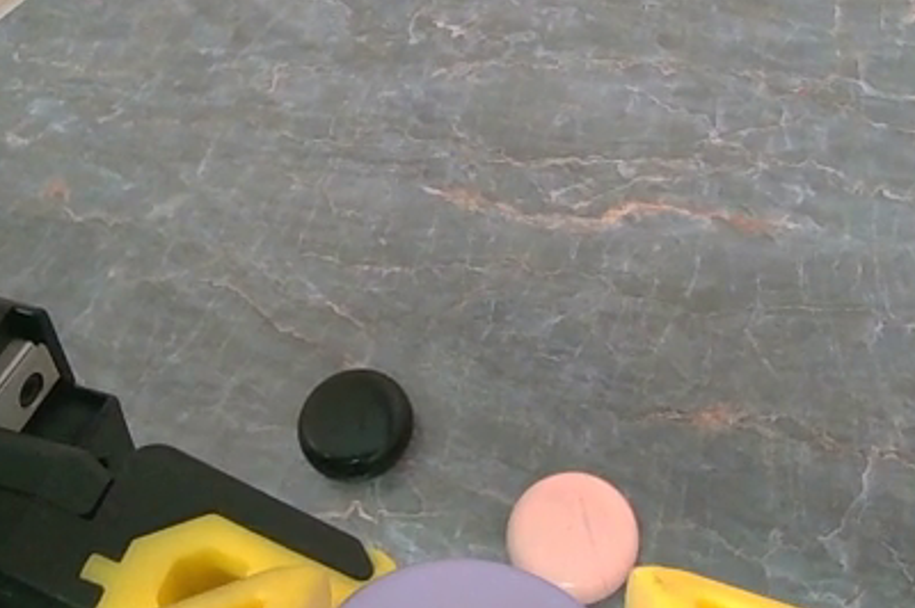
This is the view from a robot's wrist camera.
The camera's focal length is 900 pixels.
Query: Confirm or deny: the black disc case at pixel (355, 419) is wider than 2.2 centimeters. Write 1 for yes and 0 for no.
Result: 1
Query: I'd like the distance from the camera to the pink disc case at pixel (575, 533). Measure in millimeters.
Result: 330 millimeters.
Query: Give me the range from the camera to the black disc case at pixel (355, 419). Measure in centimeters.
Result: Looks like 37.2 centimeters.
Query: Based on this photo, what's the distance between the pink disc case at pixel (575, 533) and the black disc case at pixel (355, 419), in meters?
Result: Straight line: 0.103 meters.
